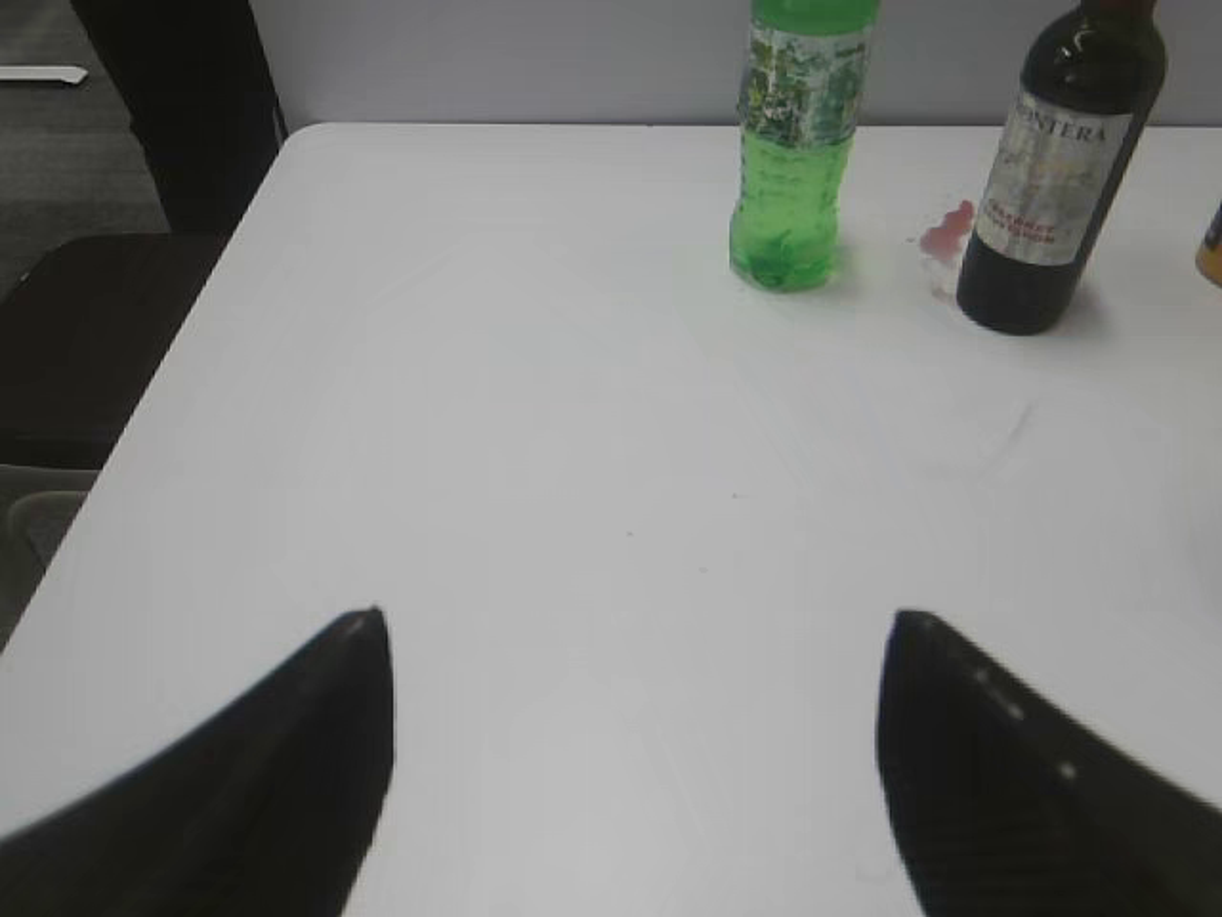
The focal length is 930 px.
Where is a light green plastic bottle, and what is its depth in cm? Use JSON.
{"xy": [800, 144], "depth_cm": 45.5}
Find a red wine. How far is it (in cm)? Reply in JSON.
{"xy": [1058, 170], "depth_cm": 42.5}
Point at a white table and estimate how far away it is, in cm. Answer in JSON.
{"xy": [573, 499], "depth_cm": 43.1}
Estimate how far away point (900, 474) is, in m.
0.435
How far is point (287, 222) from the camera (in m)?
0.590
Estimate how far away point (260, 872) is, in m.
0.081
